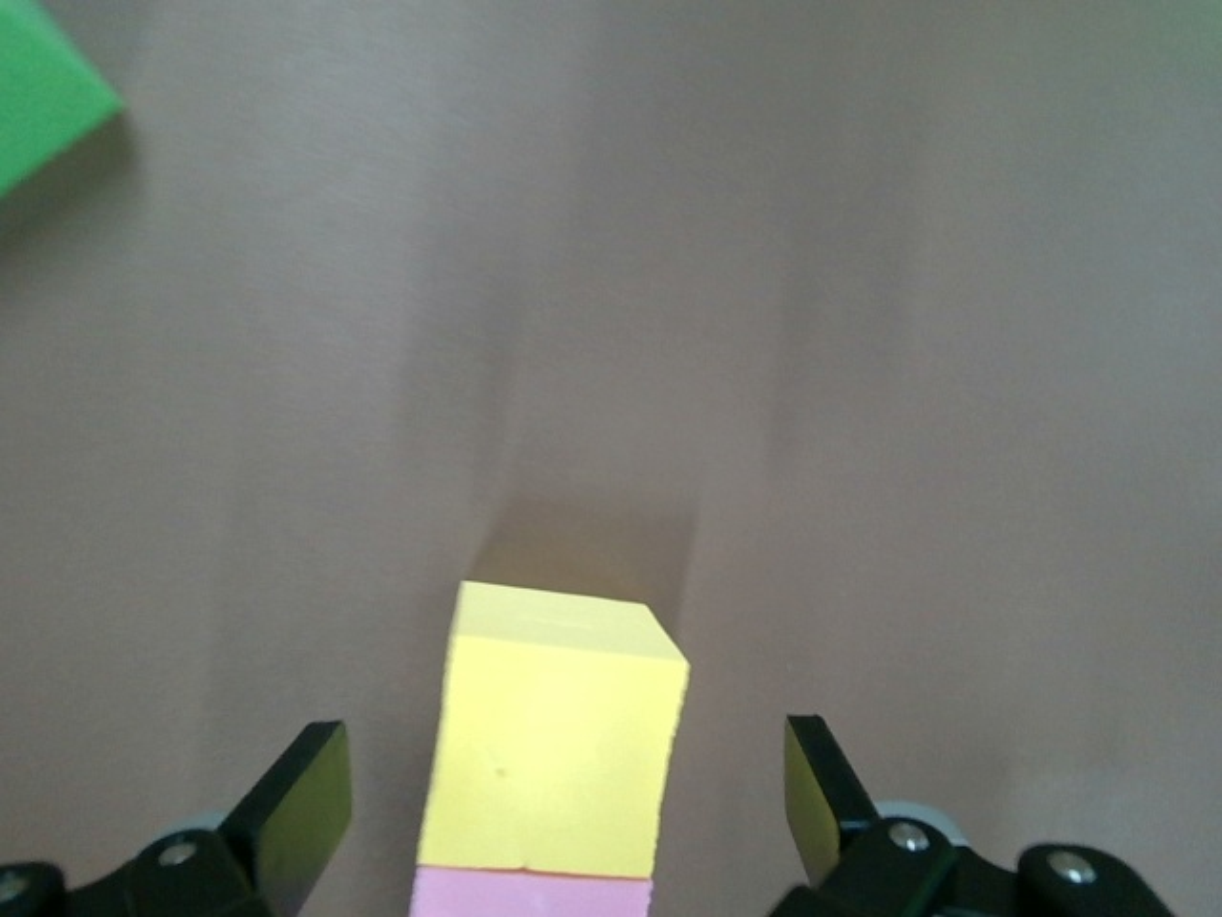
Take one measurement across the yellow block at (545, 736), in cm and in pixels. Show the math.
Real span ≈ 6.0 cm
Edges: (442, 721), (669, 755)
Span in pixels = sqrt((669 - 442)^2 + (755 - 721)^2) = 230 px
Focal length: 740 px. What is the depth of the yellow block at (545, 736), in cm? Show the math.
Distance = focal length * real span / span in pixels = 740 * 6.0 / 230 = 19.3 cm
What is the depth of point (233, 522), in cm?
22.9
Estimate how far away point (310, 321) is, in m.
0.229
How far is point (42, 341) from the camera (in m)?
0.218
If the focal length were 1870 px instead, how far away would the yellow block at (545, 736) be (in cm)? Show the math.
Distance = focal length * real span / span in pixels = 1870 * 6.0 / 230 = 48.8 cm
